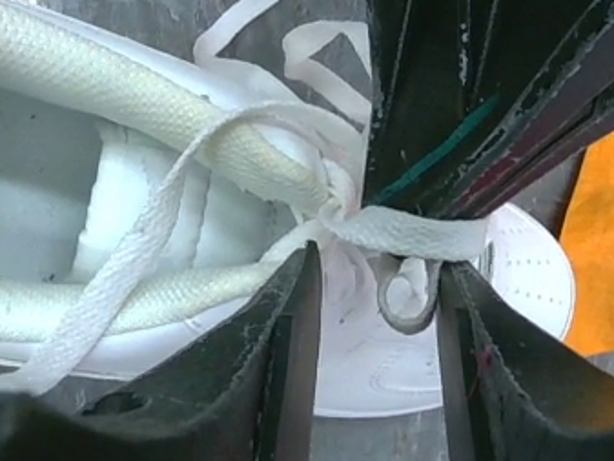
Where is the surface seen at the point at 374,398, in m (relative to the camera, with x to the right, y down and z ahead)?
(0.024, 0.057, 0.248)

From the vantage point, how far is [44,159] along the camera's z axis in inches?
8.00

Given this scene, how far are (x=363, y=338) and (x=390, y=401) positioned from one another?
0.171 feet

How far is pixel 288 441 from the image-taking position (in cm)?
10.0

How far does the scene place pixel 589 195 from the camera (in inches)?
13.13

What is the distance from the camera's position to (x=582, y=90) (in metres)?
0.10

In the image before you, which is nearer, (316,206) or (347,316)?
(316,206)

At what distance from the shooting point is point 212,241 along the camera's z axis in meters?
0.18

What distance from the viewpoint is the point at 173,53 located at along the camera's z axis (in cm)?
25.4

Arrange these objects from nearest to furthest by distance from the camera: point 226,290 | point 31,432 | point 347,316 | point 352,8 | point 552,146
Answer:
point 31,432, point 552,146, point 226,290, point 347,316, point 352,8

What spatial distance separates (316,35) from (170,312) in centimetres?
15.8

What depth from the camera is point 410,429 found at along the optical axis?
12.10 inches

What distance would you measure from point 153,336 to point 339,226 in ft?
0.15

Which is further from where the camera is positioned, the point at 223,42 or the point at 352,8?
the point at 352,8

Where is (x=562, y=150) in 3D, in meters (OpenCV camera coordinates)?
(0.042, -0.013, 0.113)

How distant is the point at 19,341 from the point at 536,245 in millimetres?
184

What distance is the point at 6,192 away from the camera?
20.1 cm

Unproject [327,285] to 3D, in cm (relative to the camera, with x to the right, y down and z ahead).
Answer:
(0.5, 1.3, 17.1)

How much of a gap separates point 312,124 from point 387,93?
3.1 cm

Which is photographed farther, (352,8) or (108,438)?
(352,8)

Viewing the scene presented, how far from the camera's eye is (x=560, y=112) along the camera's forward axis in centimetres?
10.0

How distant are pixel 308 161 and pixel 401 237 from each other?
0.101ft

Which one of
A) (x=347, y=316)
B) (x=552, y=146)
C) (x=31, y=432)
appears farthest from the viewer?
(x=347, y=316)
